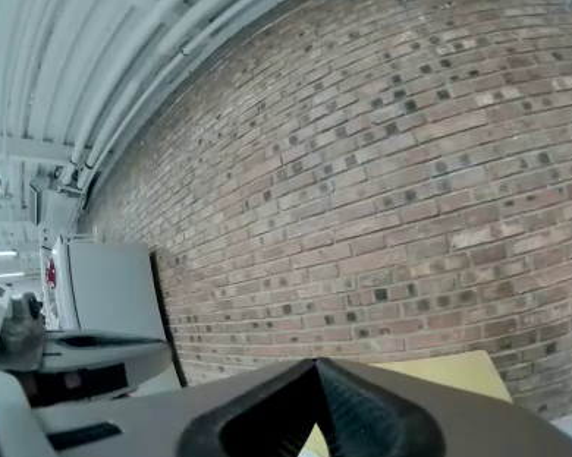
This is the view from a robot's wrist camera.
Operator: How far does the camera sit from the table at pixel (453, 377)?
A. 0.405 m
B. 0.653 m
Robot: A. 0.405 m
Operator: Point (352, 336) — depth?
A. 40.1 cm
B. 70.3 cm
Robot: B. 70.3 cm
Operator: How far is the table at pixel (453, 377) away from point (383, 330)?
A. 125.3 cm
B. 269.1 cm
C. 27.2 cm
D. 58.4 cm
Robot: C. 27.2 cm
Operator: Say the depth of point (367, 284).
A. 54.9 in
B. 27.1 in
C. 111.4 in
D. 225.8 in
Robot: B. 27.1 in
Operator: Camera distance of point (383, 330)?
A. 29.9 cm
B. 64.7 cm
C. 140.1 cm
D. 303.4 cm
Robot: B. 64.7 cm
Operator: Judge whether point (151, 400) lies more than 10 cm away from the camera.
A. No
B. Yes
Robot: A. No
